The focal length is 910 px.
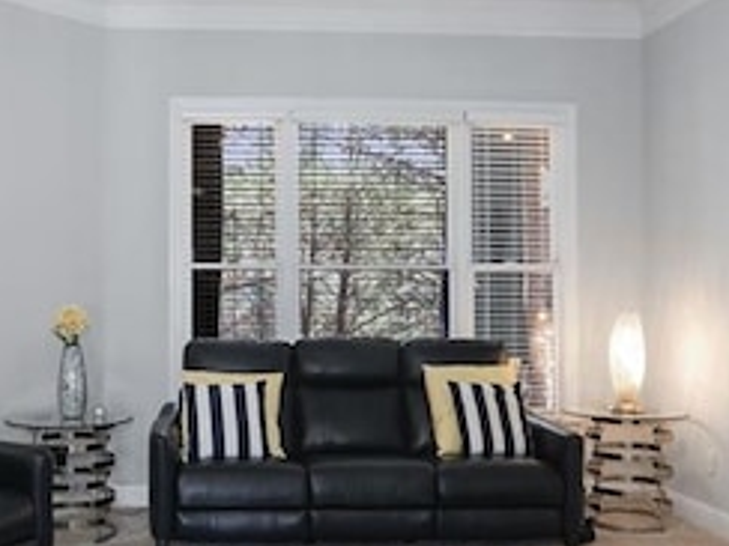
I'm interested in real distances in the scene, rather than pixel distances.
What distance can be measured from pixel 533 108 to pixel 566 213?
0.63 meters

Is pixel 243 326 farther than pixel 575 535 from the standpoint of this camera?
Yes

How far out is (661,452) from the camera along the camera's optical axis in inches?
195

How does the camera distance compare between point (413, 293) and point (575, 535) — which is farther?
point (413, 293)

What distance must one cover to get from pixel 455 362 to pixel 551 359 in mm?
950

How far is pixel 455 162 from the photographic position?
214 inches

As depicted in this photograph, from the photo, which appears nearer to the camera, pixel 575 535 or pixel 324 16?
pixel 575 535

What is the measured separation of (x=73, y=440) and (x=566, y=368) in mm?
2839

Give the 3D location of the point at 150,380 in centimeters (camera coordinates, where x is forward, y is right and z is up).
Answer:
(497, -120, -60)

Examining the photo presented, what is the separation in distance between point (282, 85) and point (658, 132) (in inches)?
83.7

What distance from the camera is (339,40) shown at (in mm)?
5257

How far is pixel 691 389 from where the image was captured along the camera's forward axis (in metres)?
4.95

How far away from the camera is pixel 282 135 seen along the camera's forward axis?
5234mm

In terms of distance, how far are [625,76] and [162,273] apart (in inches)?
114

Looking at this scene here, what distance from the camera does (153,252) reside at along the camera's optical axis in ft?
16.4

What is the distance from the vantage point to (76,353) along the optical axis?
4387 millimetres

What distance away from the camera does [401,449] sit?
179 inches

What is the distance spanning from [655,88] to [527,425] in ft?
7.13

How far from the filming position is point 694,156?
5024 mm

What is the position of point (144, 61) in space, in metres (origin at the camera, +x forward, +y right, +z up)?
(5.06, -1.25, 1.18)

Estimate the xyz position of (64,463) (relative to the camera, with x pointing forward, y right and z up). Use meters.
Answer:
(4.30, -1.48, -0.94)
